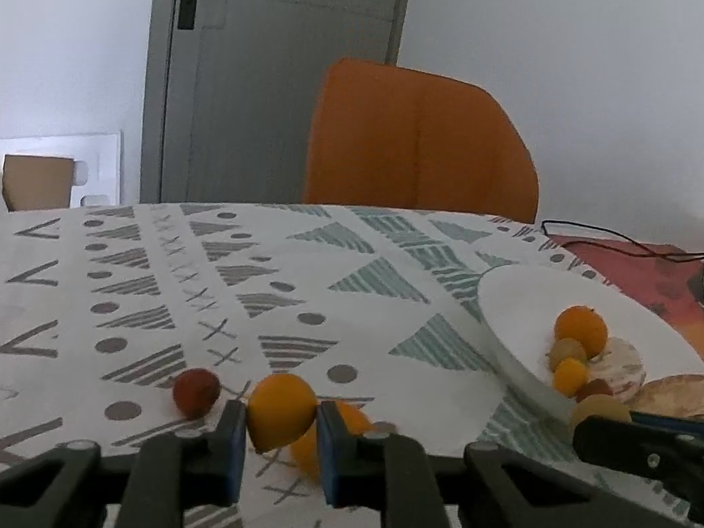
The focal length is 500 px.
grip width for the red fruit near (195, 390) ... 25 mm.
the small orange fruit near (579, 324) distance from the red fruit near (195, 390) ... 270 mm.
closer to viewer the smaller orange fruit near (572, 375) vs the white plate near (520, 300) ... The smaller orange fruit.
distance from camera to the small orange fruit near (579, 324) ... 314 mm.
